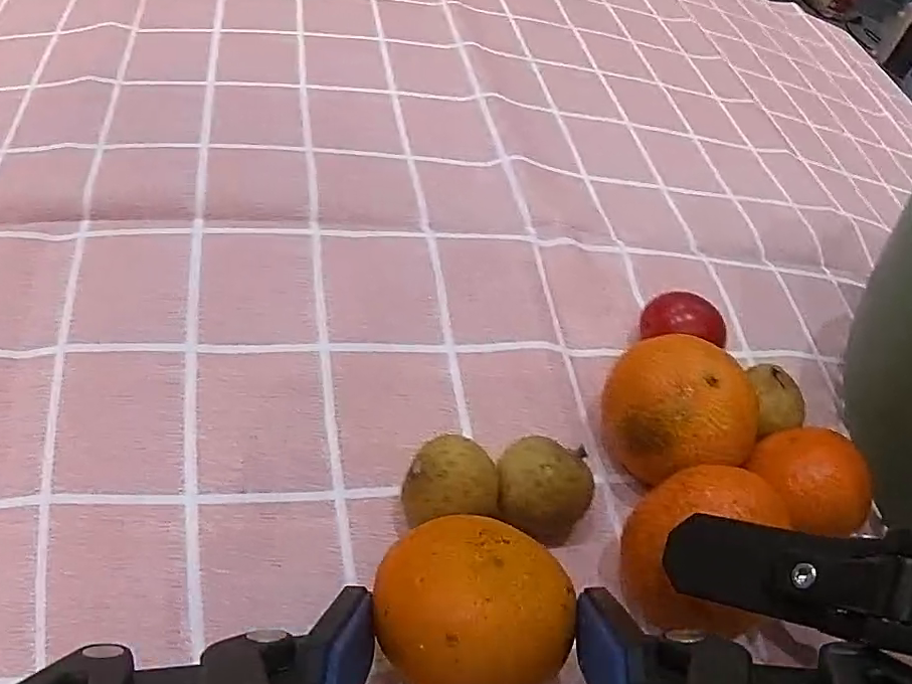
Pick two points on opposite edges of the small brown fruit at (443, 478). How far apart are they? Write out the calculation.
Actual span ~ 2.5 cm
Endpoints: (402, 484), (497, 471)
Span in pixels = sqrt((497 - 402)**2 + (484 - 471)**2) = 96 px
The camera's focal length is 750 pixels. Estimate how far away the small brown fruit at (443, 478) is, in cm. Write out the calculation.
Depth = focal length * actual span / span in pixels = 750 * 2.5 / 96 = 19.5 cm
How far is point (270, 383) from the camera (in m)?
0.210
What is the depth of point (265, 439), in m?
0.200
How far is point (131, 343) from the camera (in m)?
0.202
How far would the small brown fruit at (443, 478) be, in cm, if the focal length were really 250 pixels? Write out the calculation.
Depth = focal length * actual span / span in pixels = 250 * 2.5 / 96 = 6.5 cm
